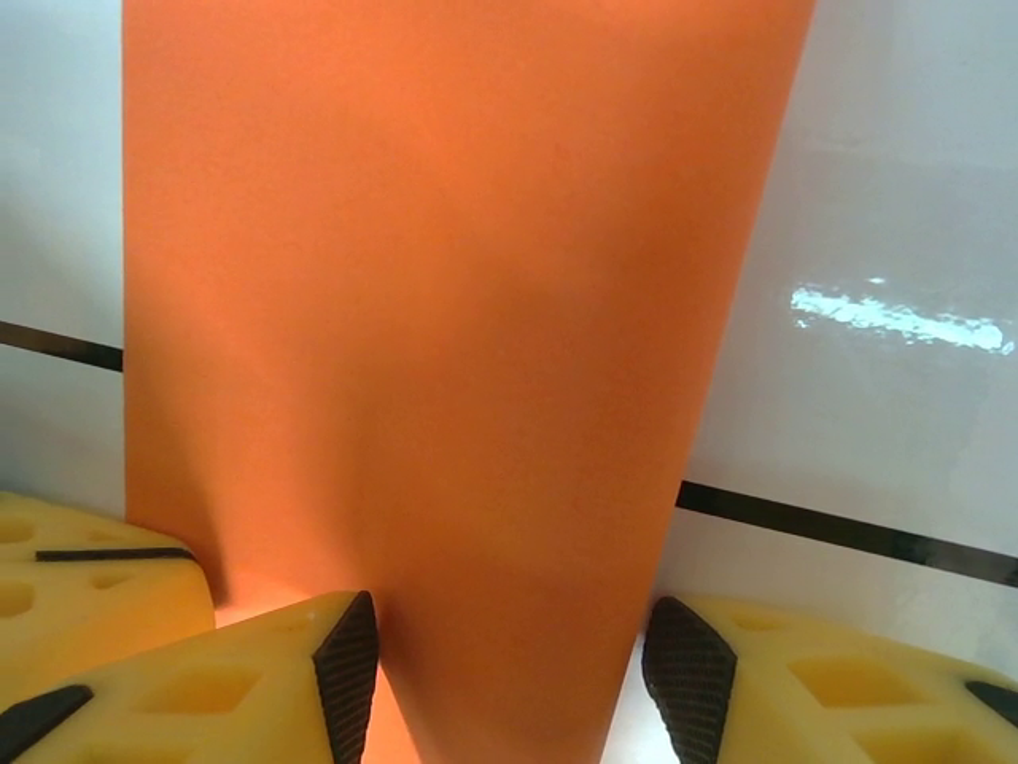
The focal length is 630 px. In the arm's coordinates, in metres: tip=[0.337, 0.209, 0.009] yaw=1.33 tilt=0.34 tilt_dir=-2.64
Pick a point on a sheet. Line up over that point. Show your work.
Sheet: at (444, 269)
Going straight down, the gripper lands at: (522, 620)
Offset right in the image ~ -0.009 m
Offset up in the image ~ 0.051 m
Image right, in the arm's axes = (cos(yaw), sin(yaw)) = (cos(1.33), sin(1.33)) = (0.238, 0.971)
Image up, in the arm's axes = (-sin(yaw), cos(yaw)) = (-0.971, 0.238)
Move = offset right * image right + offset up * image up = -0.009 * (0.238, 0.971) + 0.051 * (-0.971, 0.238) = (-0.052, 0.003) m
New position = tip + move = (0.337, 0.209) + (-0.052, 0.003) = (0.285, 0.212) m
Length of the move = sqrt((-0.052)**2 + 0.003**2) = 0.052 m
Lined up to begin with (within 0.02 m)? 0.052 >= 0.02, so no
